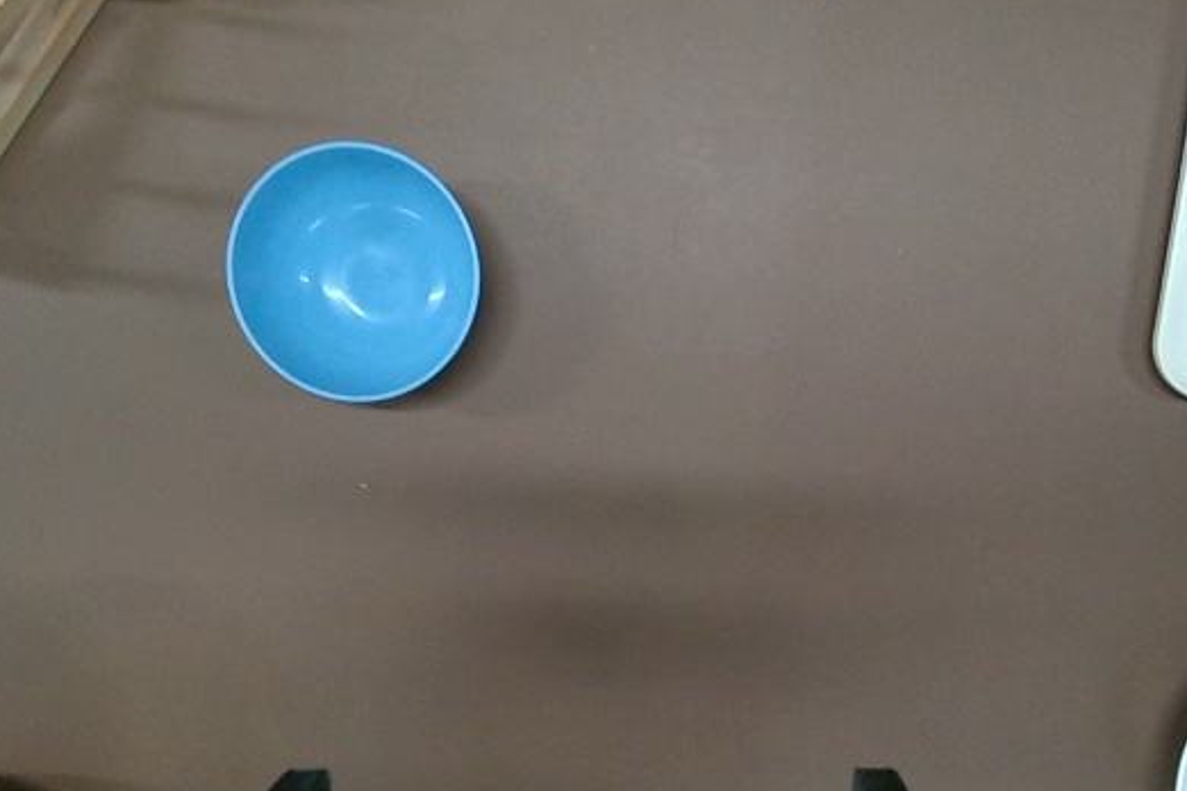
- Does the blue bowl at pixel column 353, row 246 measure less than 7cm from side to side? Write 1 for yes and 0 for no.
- 0
